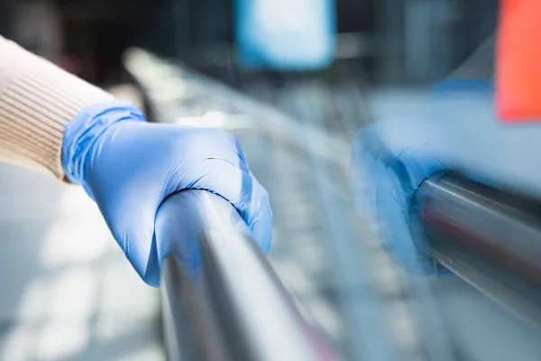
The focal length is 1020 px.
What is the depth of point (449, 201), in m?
0.743
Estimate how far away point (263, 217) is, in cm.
72.5
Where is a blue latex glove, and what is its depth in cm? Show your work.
Position in the image: (154, 175)
Endpoints: (62, 146), (271, 213)
Size in pixels = sqrt((271 - 62)^2 + (213 - 146)^2) = 219 px
Actual size ≈ 16.5 cm
Depth = focal length * actual size / size in pixels = 1020 * 16.5 / 219 = 76.8 cm
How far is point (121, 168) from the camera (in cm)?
79.2
